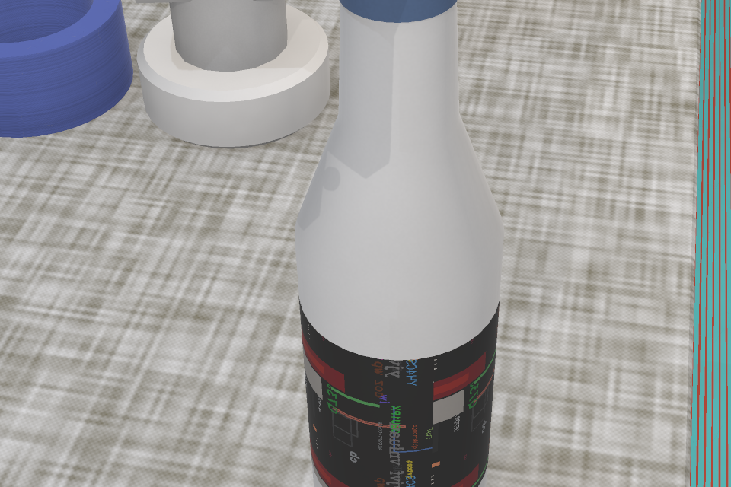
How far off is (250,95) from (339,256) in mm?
279

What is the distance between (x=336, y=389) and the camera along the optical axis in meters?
0.355

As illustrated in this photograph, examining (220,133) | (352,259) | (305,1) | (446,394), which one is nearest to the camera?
(352,259)

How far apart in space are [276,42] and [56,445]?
0.782 ft

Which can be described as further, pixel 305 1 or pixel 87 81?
pixel 305 1

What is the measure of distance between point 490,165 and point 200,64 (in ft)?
0.501

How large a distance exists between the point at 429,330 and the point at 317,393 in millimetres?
52

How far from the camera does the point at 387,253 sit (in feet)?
1.043

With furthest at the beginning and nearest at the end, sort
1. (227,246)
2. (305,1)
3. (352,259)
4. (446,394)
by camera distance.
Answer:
1. (305,1)
2. (227,246)
3. (446,394)
4. (352,259)

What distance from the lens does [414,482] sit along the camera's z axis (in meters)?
0.373

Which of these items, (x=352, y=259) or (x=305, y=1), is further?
(x=305, y=1)

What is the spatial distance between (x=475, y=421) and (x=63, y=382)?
0.646 feet

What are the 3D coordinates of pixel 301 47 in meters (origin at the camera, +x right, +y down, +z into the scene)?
(-0.032, -0.100, 0.615)

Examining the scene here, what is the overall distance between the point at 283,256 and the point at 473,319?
0.219 meters

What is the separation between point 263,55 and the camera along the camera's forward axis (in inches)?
23.67

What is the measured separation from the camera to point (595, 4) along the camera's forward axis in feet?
2.334

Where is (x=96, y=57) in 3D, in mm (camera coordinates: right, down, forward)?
(-137, -95, 615)

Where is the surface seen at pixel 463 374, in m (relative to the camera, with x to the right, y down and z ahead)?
(0.028, 0.038, 0.350)

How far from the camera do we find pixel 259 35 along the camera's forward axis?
592 mm

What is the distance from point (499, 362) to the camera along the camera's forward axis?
0.493 metres

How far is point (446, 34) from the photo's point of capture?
0.293 metres

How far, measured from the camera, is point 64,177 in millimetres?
594

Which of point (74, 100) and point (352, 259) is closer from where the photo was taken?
point (352, 259)
